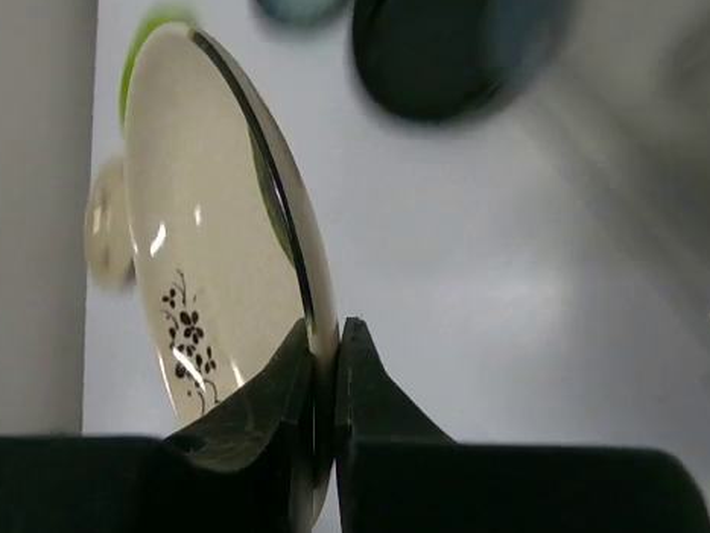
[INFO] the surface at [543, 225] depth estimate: 31.2 centimeters
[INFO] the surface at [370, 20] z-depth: 39.9 centimeters
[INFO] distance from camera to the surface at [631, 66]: 28.2 centimeters
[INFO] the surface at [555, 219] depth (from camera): 30.7 centimeters
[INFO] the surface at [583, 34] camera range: 30.1 centimeters
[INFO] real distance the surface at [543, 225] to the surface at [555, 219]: 0.7 centimeters
